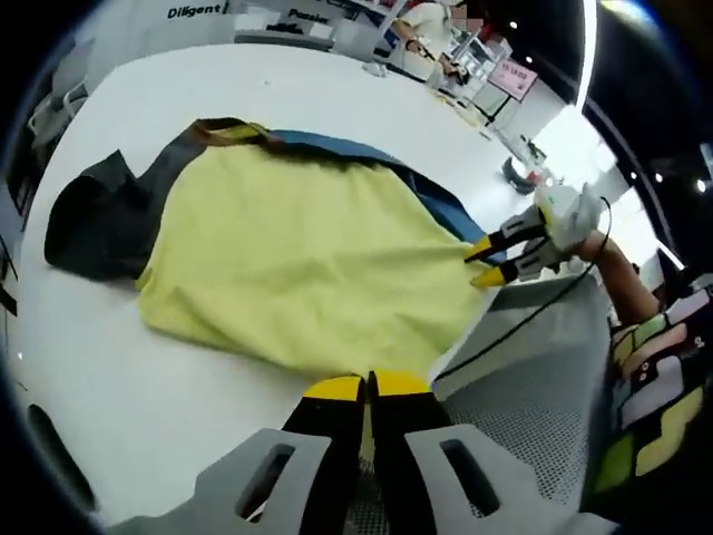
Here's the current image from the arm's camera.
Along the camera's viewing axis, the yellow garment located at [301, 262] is 198mm out.
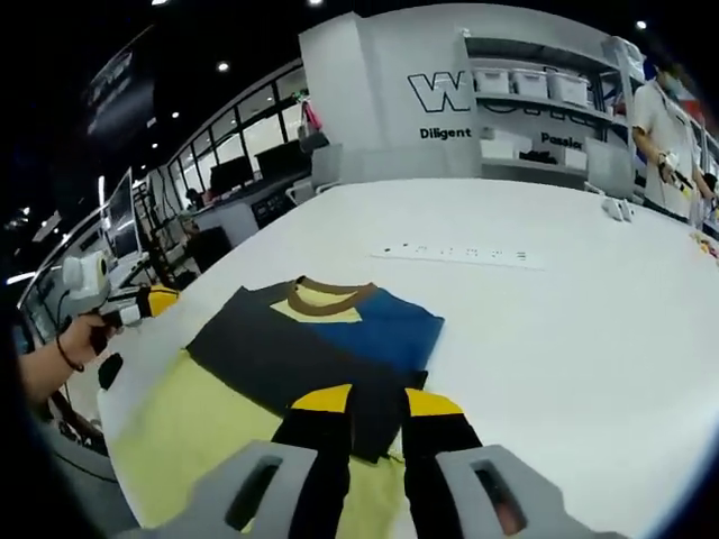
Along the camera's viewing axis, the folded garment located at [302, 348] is 245mm out.
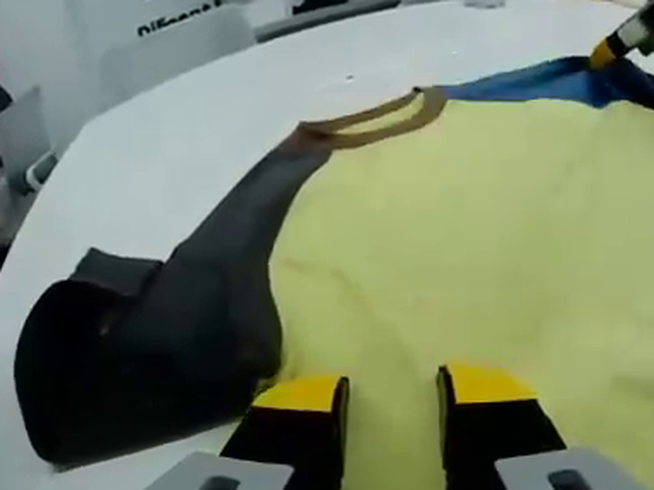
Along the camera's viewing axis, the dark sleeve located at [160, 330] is 160mm out.
